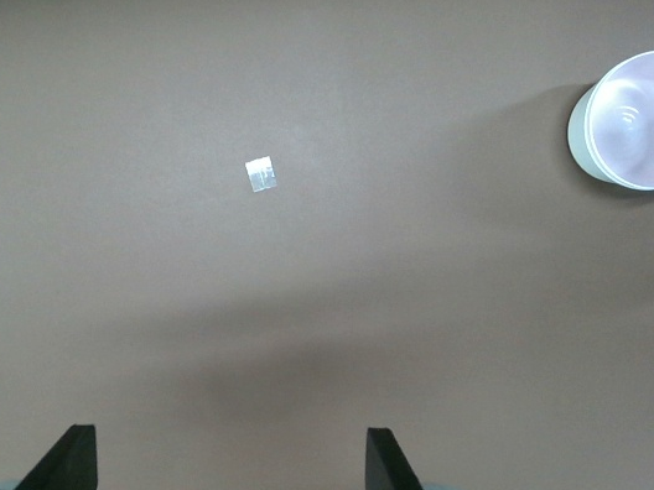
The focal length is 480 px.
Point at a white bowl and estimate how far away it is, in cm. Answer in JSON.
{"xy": [612, 121], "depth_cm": 43.8}
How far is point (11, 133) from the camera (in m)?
0.47
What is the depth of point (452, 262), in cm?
47.7
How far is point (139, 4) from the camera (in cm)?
45.8
